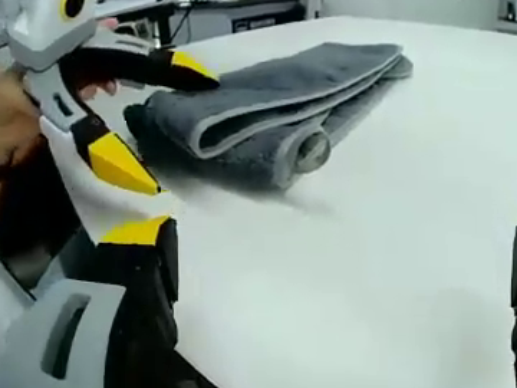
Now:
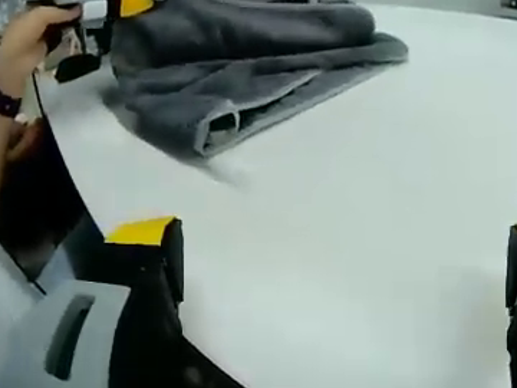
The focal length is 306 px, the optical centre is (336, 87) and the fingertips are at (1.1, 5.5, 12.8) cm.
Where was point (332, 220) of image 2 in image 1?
[337, 243]
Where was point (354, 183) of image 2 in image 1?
[360, 205]
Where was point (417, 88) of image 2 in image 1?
[420, 104]
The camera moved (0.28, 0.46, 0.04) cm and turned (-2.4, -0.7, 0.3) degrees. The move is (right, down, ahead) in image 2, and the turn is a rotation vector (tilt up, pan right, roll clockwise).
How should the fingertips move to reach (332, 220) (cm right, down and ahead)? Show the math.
Match in image 1: (337, 243)
Lens distortion: too large to triangulate
Estimated depth ≈ 15.3 cm
Right of the camera ≈ -0.2 cm
Down from the camera ≈ 7.2 cm
Offset = (right, down, depth) - fingertips = (-0.2, 7.2, 15.3) - (1.1, 5.5, 12.8) = (-1.3, 1.7, 2.5) cm
Between the fingers? no
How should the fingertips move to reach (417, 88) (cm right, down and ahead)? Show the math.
Match in image 1: (420, 104)
Lens distortion: small
With the camera's turn undone = (420, 104) rotated by (2.4, 0.7, -0.3) degrees = (424, 91)
Parallax in x = 424 - 417 = 7 px, too small to triangulate
Estimated depth ≈ 33.7 cm
Right of the camera ≈ 9.1 cm
Down from the camera ≈ 0.1 cm
Offset = (right, down, depth) - fingertips = (9.1, 0.1, 33.7) - (1.1, 5.5, 12.8) = (8.0, -5.4, 20.9) cm
Between the fingers? no
